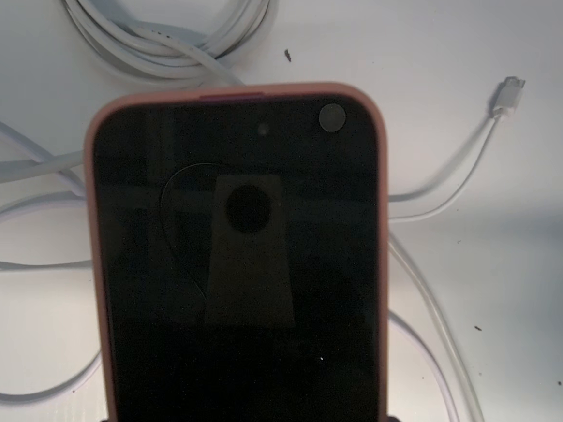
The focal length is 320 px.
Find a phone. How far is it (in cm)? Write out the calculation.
Pixel: (281, 298)
Endpoints: (97, 297), (386, 295)
Apparent span = sqrt((386 - 97)**2 + (297 - 295)**2) = 289 px
True span ~ 6.7 cm
Depth = focal length * true span / apparent span = 320 * 6.7 / 289 = 7.4 cm
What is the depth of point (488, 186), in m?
0.185
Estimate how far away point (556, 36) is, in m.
0.190
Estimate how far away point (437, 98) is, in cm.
18.4
